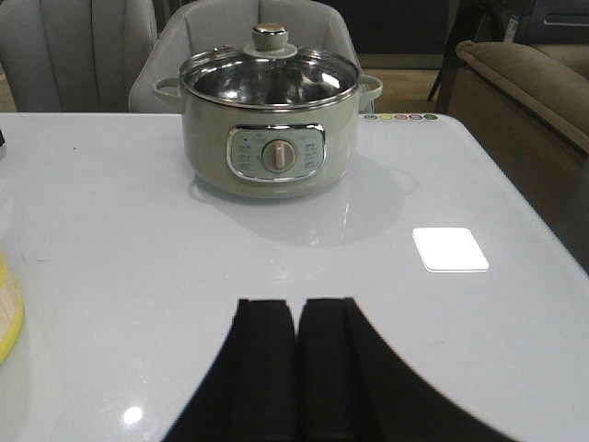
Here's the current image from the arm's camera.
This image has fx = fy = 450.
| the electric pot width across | 10.0 inches |
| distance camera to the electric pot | 20.2 inches |
